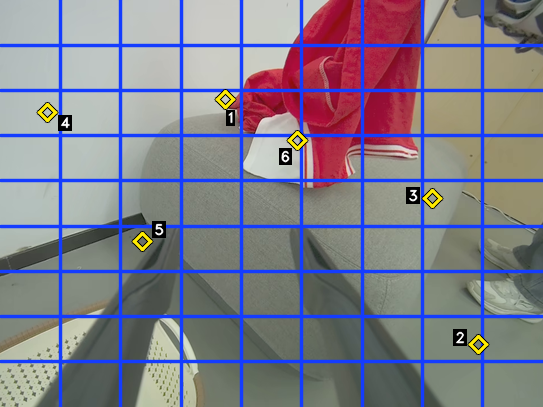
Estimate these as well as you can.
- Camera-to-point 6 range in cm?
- That's 41.5 centimetres.
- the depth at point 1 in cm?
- The depth is 69.6 centimetres.
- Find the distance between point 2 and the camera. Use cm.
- Close to 84.2 centimetres.
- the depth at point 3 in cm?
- Roughly 61.3 centimetres.
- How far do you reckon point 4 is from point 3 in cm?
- Looks like 74.1 centimetres.
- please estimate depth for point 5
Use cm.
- Close to 68.4 centimetres.
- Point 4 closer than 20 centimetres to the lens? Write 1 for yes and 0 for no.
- 0
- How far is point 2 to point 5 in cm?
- roughly 97.9 centimetres
